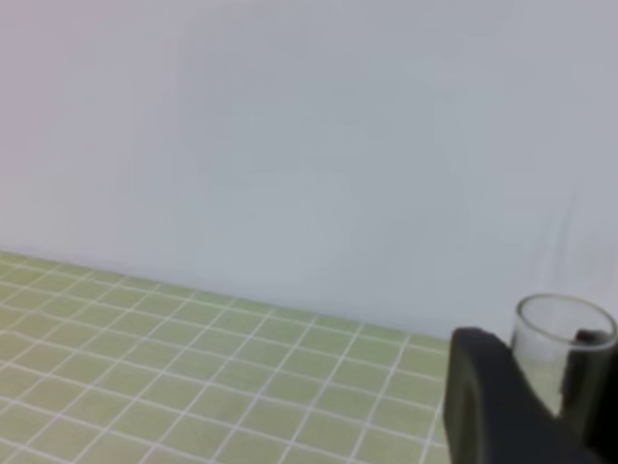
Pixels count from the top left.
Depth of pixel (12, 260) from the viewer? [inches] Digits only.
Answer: 30.7
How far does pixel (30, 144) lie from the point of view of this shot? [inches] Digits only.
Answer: 28.1
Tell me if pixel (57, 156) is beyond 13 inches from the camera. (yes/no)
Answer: yes
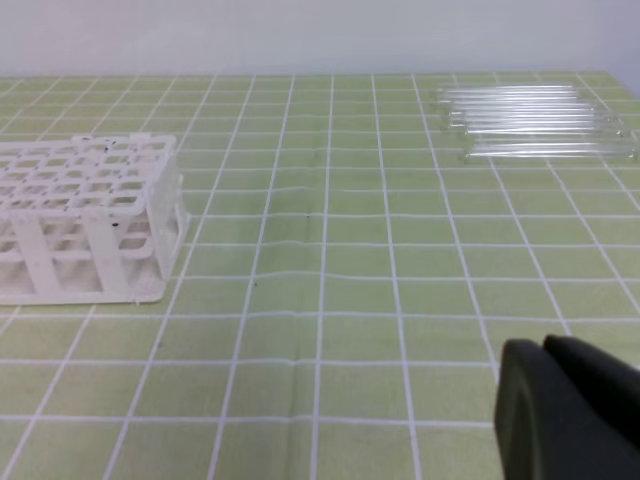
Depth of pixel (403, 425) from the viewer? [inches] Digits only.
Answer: 12.0
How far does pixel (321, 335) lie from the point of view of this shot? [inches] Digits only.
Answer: 14.2
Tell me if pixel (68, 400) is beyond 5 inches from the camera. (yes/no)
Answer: yes
